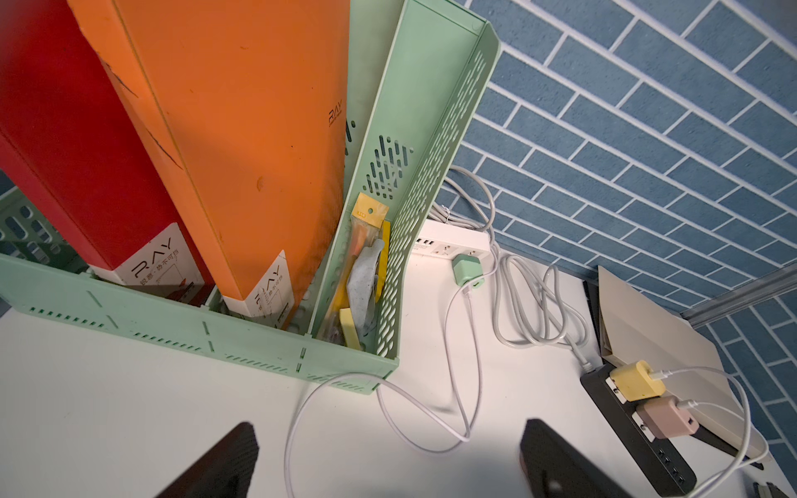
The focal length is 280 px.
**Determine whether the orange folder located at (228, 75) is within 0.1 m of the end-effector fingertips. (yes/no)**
No.

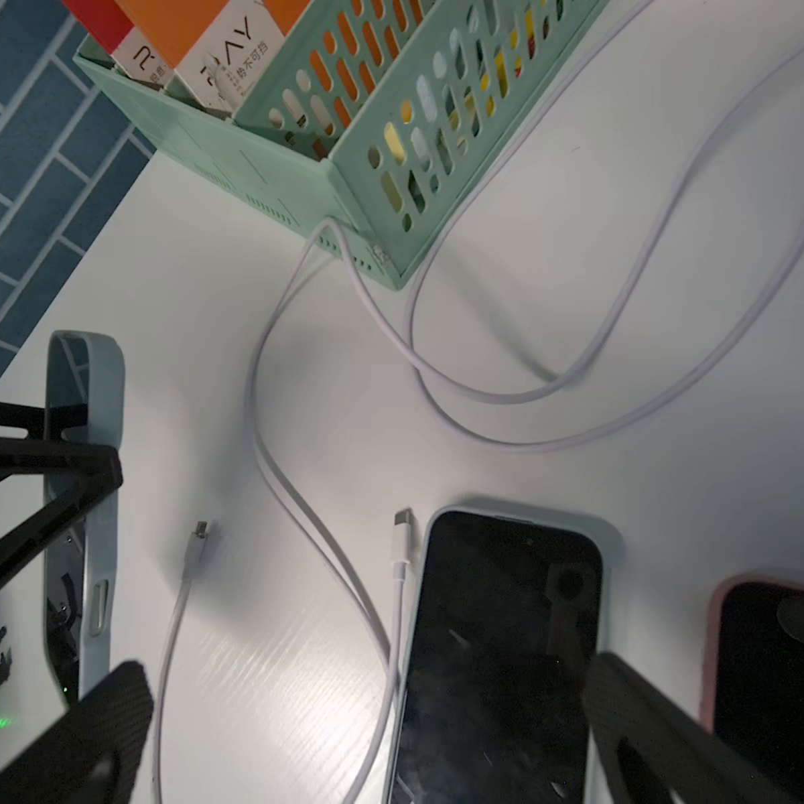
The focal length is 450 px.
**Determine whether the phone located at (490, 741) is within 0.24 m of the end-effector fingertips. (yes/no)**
Yes.

